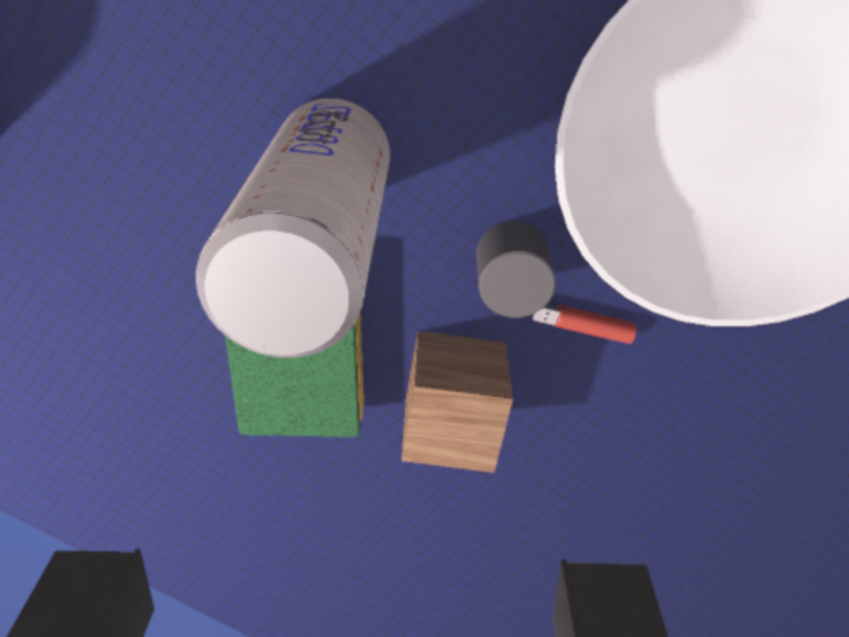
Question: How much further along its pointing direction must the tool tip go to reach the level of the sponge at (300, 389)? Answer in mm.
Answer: 237 millimetres

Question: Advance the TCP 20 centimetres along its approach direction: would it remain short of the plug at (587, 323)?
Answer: Yes

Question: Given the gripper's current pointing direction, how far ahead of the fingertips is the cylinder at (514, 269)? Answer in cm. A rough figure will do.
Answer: 23 centimetres

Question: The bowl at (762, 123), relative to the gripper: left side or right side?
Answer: Right

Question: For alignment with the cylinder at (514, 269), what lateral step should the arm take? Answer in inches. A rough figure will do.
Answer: 2 inches right

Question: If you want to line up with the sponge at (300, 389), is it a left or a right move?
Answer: Left

